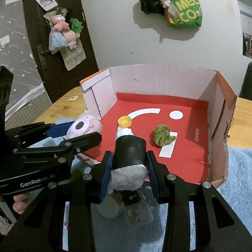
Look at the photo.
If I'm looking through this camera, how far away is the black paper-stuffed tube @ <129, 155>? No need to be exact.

4in

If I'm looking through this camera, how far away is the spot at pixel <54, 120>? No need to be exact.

15in

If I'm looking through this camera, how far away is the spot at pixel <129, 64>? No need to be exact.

50in

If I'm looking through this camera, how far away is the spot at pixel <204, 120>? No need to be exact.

9in

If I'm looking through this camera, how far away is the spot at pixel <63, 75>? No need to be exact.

42in

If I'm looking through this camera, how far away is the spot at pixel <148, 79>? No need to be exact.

11in

